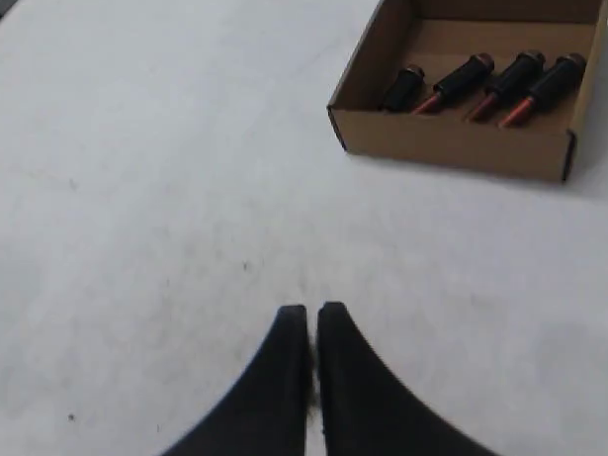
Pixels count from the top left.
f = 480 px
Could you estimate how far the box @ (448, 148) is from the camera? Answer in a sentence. In camera coordinates, the box @ (448, 148) has a depth of 350 mm.
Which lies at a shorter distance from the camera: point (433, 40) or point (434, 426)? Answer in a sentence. Point (433, 40) and point (434, 426) differ in depth, and the closer of them is point (434, 426).
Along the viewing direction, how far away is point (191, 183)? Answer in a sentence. The camera is separated from point (191, 183) by 449 mm.
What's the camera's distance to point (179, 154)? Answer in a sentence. The depth at point (179, 154) is 477 mm.
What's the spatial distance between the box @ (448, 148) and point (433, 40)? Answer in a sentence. Measured in 3D, the distance from the box @ (448, 148) to point (433, 40) is 144 mm.
